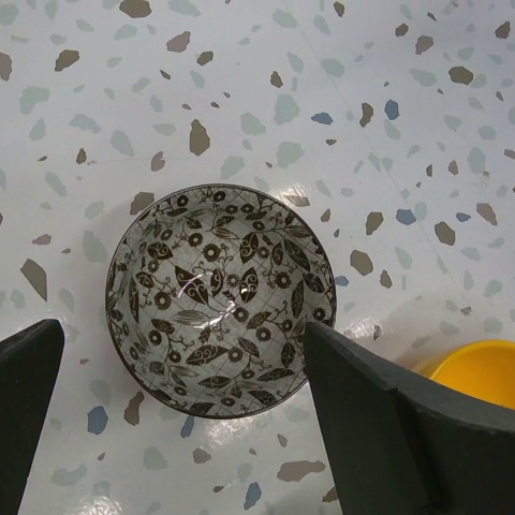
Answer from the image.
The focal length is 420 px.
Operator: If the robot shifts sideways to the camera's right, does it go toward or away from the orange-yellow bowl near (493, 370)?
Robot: Toward
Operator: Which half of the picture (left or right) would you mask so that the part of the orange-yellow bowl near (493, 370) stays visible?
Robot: Left
